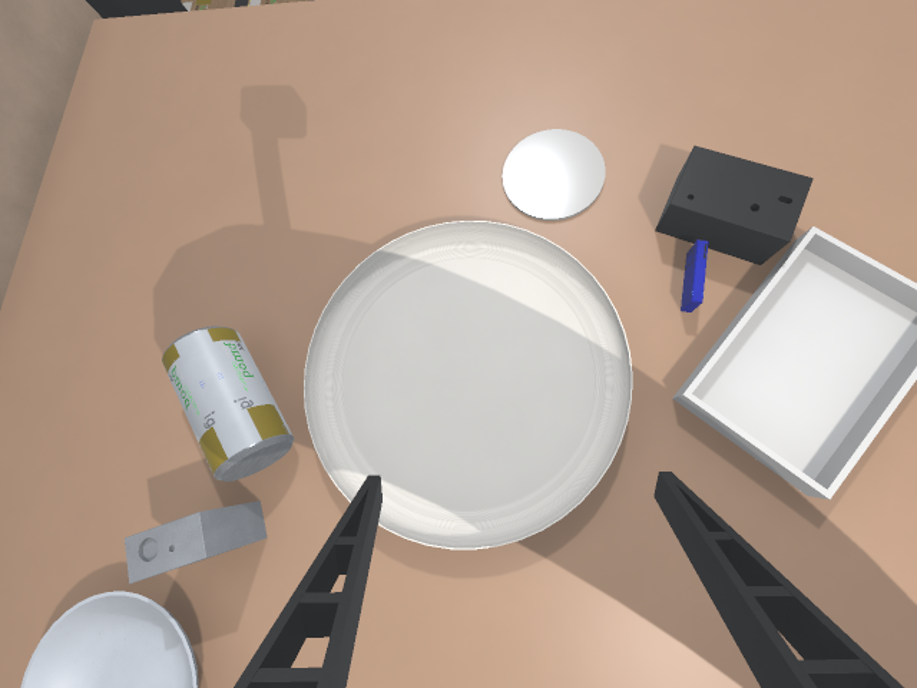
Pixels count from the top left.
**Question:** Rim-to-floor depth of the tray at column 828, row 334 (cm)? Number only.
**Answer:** 2.2

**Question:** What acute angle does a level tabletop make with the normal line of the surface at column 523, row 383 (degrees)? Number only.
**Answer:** 90

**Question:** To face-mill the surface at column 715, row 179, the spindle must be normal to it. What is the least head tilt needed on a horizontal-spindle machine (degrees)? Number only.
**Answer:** 90

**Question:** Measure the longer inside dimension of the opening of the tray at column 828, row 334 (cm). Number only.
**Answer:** 16.4

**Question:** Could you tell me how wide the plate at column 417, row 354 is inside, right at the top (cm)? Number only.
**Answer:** 27.1

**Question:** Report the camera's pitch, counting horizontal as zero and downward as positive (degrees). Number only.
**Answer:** 74

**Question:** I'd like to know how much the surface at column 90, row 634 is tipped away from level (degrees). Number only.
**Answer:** 39

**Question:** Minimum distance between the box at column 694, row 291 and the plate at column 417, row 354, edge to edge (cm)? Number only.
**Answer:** 5.7

